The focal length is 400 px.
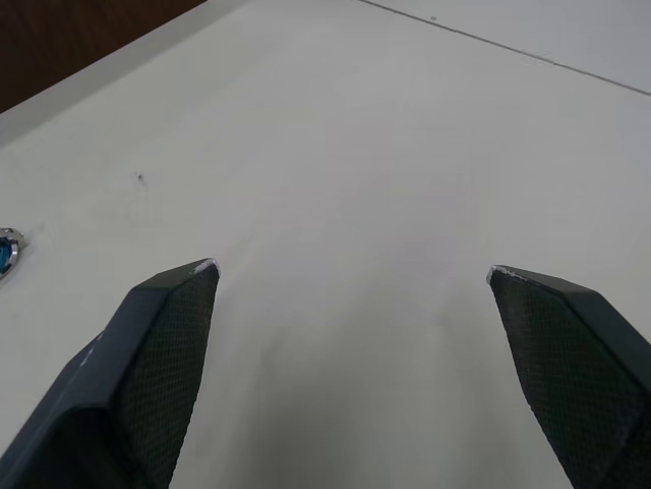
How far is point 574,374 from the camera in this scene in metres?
0.068

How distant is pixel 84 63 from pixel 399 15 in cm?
17.6

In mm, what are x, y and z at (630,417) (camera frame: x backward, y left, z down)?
(-57, -45, 25)

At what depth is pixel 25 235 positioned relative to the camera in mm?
143

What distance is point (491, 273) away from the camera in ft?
0.334

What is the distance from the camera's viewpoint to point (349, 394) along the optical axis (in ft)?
0.371

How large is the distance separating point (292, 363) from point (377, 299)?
0.034 m

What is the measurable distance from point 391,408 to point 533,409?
4.0 cm

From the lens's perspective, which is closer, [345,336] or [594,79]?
[345,336]

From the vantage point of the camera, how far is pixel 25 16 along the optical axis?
169mm

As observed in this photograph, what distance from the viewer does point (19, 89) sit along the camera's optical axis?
18.1 centimetres

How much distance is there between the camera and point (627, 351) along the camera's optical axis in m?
0.061

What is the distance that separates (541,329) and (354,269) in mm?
67

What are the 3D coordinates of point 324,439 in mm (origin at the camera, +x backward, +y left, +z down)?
(-104, 0, 52)

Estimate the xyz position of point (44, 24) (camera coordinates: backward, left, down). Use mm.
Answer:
(-176, 127, -98)

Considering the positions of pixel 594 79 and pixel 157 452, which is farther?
pixel 594 79

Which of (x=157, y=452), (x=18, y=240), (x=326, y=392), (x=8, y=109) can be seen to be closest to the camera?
(x=157, y=452)

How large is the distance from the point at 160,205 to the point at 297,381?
0.086 meters

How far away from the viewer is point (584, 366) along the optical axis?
0.066m

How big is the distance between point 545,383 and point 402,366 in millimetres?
46

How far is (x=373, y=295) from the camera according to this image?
0.131 meters

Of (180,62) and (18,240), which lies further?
(180,62)

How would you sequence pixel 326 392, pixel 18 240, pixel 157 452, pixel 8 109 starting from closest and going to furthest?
pixel 157 452
pixel 326 392
pixel 18 240
pixel 8 109
